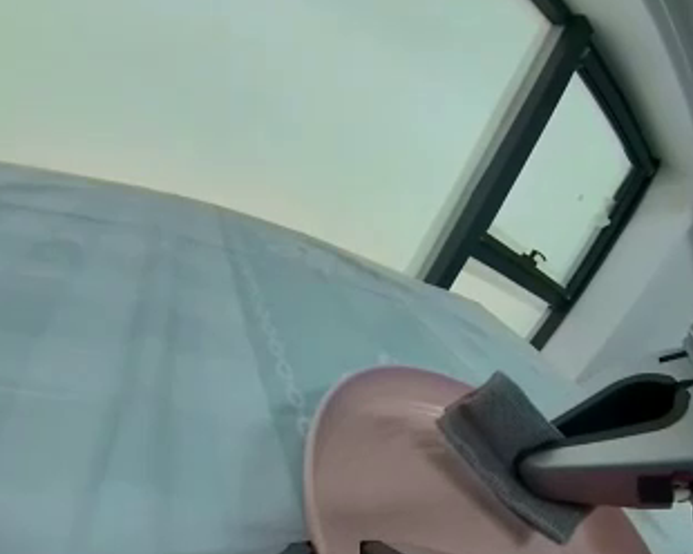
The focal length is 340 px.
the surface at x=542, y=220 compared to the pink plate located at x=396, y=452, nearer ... The pink plate located at x=396, y=452
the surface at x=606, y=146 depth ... 130.9 centimetres
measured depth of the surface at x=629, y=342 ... 142.5 centimetres
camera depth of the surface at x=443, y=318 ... 56.7 centimetres
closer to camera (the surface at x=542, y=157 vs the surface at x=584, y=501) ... The surface at x=584, y=501
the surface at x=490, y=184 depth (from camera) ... 113.0 centimetres
